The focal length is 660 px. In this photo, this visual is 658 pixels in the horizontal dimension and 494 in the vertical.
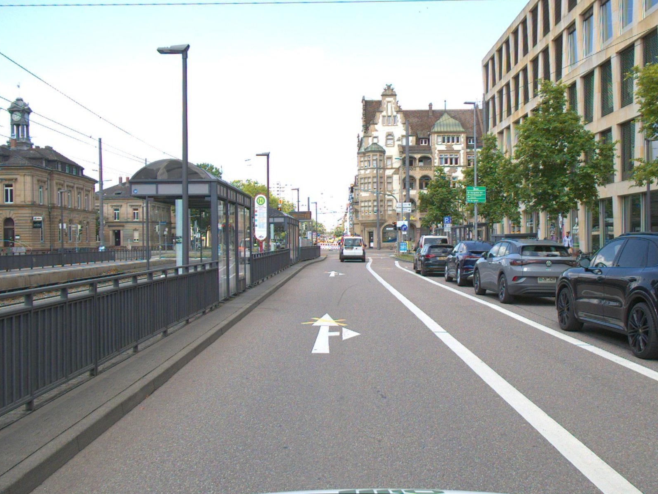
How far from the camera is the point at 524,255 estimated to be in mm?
16241

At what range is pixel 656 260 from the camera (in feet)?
29.5

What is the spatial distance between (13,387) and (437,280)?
22330 millimetres

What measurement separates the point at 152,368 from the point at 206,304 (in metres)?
5.29

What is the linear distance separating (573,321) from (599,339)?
110 centimetres

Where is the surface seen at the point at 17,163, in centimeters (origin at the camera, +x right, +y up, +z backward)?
(-3675, 936, -7989)

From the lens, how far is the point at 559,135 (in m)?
28.0

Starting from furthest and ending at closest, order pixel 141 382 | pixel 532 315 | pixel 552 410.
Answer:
pixel 532 315, pixel 141 382, pixel 552 410

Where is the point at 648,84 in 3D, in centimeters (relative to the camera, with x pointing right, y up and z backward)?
(738, 357, -1506)

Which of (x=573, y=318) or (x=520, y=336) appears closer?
(x=520, y=336)

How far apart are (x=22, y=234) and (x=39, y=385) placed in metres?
82.1

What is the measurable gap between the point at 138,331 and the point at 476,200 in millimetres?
28930

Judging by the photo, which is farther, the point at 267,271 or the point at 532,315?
the point at 267,271

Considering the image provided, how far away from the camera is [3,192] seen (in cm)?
8034

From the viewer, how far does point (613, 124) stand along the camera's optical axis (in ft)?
118

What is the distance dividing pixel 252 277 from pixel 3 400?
14.6 meters

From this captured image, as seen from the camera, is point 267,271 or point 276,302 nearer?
point 276,302

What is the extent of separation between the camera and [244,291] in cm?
1820

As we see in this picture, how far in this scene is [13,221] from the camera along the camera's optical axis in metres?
80.3

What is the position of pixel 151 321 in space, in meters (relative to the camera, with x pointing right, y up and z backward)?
(-2.34, -0.94, -8.89)

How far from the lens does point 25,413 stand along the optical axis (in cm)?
550

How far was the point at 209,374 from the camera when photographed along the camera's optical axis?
25.5ft

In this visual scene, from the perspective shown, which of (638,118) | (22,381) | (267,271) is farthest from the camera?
(267,271)
